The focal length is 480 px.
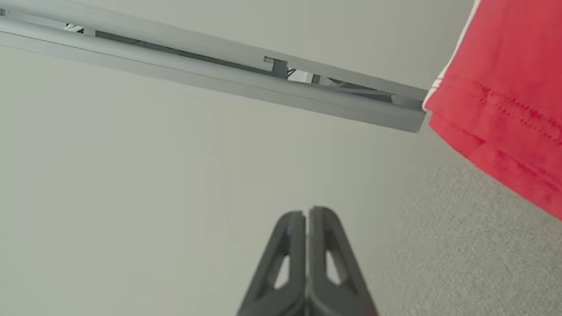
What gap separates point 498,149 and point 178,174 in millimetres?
669

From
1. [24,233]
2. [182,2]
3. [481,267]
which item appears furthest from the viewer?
[24,233]

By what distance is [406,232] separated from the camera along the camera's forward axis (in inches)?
16.24

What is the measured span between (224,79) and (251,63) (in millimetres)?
49

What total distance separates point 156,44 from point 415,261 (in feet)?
1.667

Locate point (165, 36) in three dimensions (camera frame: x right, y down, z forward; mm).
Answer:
(-167, -174, 710)

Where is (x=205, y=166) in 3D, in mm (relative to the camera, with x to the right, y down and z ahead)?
(-123, 13, 787)

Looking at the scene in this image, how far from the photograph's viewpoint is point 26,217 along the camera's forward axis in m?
0.829

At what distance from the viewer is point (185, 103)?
0.745 metres

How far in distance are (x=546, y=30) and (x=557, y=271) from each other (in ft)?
0.372

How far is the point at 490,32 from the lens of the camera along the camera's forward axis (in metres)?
0.200

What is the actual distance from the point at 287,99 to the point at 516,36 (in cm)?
56.7

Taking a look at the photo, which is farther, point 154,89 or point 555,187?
point 154,89

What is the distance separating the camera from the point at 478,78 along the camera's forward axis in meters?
0.192

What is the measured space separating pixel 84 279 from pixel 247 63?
1.632ft

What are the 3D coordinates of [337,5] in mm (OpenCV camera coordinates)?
(79, -215, 686)

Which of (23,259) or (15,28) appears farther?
(23,259)

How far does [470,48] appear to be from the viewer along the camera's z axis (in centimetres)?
20.8

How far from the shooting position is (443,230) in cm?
33.8

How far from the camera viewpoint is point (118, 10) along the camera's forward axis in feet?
2.277

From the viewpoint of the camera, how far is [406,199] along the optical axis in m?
0.433

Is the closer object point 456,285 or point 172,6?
point 456,285

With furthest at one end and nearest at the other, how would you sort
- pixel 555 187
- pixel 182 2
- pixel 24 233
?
1. pixel 24 233
2. pixel 182 2
3. pixel 555 187
